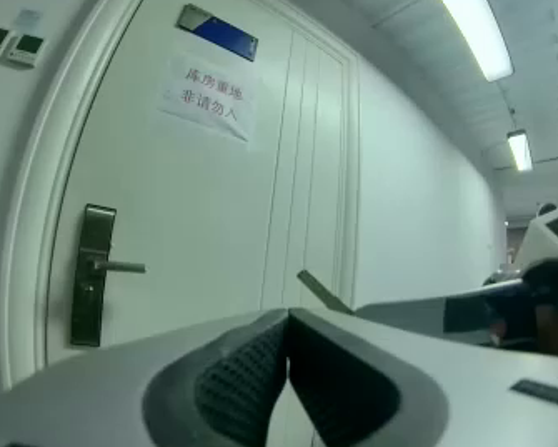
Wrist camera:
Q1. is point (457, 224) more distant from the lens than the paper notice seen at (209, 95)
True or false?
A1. true

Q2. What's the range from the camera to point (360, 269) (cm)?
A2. 106.8 centimetres

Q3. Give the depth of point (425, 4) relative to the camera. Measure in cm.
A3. 100.6 centimetres

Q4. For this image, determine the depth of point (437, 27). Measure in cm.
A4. 114.7 centimetres

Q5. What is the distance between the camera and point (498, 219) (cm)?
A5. 315.7 centimetres

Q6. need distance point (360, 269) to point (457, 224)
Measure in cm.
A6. 142.6 centimetres

